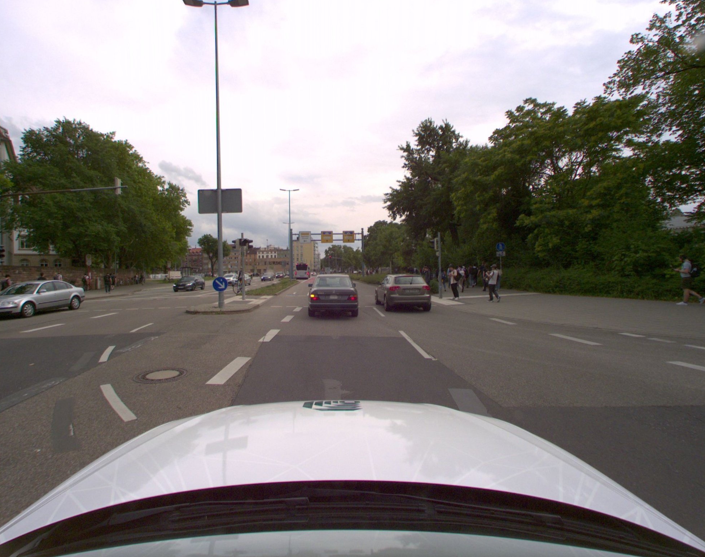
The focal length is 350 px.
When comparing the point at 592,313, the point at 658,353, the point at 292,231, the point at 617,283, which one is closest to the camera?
the point at 658,353

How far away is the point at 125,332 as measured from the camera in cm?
831

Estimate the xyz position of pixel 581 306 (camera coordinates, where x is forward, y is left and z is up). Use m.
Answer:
(13.70, -8.41, -1.01)

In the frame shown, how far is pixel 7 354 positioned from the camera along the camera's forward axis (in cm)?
626

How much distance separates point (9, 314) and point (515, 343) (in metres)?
18.5

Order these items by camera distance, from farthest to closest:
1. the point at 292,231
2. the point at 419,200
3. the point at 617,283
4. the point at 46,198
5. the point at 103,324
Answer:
the point at 292,231 → the point at 419,200 → the point at 46,198 → the point at 617,283 → the point at 103,324

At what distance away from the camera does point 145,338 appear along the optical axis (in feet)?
23.8

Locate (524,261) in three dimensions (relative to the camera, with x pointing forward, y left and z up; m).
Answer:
(22.88, -10.71, 1.12)

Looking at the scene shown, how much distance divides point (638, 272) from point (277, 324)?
16.4 metres

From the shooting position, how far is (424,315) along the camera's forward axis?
484 inches

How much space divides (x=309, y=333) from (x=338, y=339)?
92 centimetres

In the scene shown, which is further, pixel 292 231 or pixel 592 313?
pixel 292 231

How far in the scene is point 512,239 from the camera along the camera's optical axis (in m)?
28.8

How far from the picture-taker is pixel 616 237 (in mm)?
17576

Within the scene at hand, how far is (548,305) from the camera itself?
560 inches

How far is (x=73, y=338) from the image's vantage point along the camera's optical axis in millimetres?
7625

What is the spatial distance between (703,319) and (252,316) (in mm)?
13208

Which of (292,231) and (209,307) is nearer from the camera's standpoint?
(209,307)

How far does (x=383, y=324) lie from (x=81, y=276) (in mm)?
32434

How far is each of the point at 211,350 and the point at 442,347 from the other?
174 inches

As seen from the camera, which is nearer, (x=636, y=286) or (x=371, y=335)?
(x=371, y=335)

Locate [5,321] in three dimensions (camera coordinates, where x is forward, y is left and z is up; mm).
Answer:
(11093, 11845, -1449)

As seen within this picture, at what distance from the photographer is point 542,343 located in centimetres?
760
